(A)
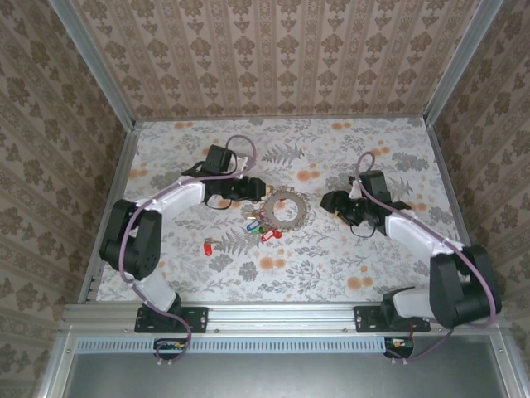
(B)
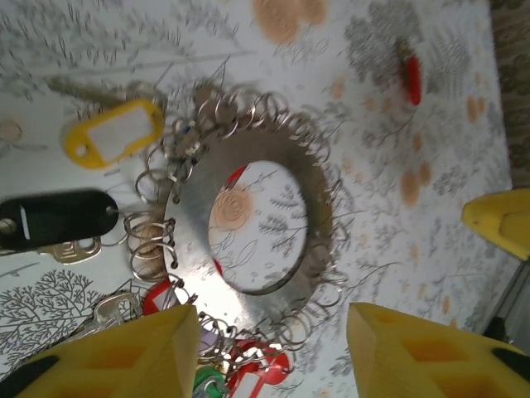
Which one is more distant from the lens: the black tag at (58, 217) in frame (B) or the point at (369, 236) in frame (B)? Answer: the point at (369, 236) in frame (B)
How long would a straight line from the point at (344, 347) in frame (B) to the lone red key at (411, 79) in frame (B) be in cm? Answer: 26.9cm
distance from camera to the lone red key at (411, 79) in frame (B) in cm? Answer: 33.0cm
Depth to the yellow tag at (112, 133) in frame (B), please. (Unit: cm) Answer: 15.8cm
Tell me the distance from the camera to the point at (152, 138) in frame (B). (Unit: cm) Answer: 17.0cm
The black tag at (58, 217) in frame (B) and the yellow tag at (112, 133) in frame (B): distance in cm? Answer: 4.6cm
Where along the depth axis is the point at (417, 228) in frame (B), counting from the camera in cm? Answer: 34.9cm
